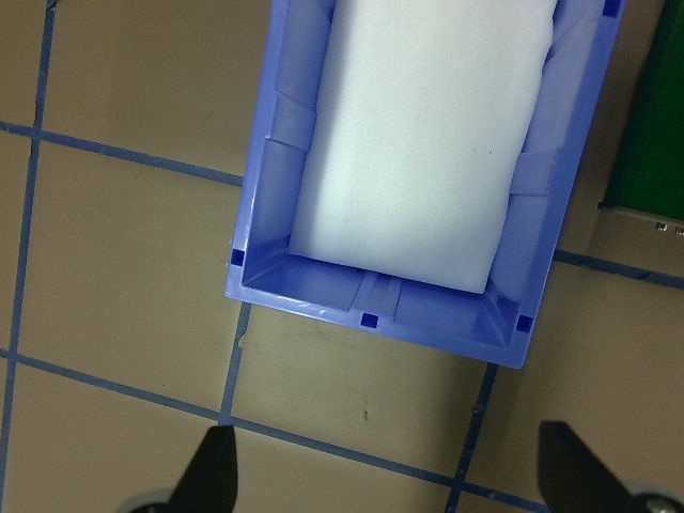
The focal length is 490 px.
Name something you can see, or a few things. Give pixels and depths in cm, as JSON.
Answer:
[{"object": "white liner", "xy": [428, 140], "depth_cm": 40.5}]

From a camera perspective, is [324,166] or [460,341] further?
[324,166]

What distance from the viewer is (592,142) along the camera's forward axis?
0.412m

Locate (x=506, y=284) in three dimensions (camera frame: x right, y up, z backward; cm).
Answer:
(11.5, -2.0, -35.7)

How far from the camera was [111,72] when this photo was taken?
1.527 feet

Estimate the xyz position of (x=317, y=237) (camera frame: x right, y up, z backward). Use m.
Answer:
(-0.024, 0.017, -0.426)

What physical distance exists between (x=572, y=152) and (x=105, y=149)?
41.3 cm

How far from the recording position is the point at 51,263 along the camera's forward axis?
0.505 meters

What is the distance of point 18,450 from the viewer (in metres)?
0.547

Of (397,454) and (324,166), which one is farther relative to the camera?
(397,454)

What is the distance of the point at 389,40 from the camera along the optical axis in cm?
39.7

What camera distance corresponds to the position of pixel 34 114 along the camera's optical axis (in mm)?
484

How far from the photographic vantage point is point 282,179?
1.215ft

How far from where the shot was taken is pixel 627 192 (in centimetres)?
35.4

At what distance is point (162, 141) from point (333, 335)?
245 millimetres

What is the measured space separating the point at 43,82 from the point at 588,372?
1.900 ft

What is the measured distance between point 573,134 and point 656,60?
121 millimetres

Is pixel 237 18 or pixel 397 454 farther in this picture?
pixel 397 454
